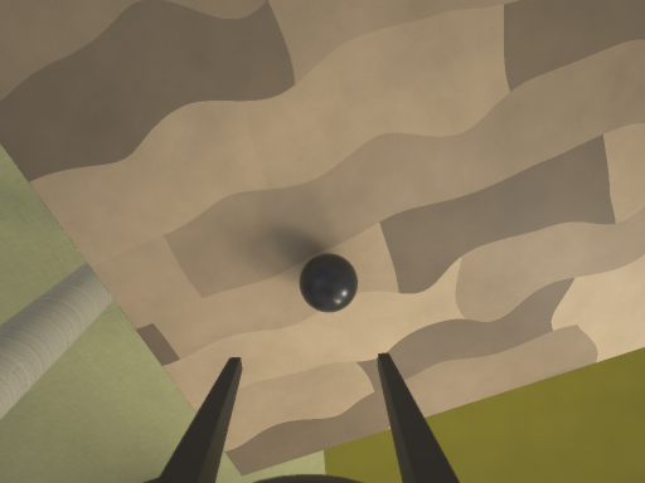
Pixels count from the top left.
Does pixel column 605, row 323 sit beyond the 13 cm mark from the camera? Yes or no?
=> yes
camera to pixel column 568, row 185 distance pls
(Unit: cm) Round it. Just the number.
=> 23
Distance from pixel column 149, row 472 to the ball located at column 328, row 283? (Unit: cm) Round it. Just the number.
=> 164
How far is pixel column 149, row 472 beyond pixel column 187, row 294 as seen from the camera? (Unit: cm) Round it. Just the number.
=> 111
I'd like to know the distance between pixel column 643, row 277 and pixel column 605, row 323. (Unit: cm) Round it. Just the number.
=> 5
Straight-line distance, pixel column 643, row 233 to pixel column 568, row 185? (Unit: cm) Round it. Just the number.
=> 8
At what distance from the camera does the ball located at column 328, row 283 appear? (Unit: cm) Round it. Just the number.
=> 20
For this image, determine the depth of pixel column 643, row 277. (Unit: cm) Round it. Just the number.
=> 27
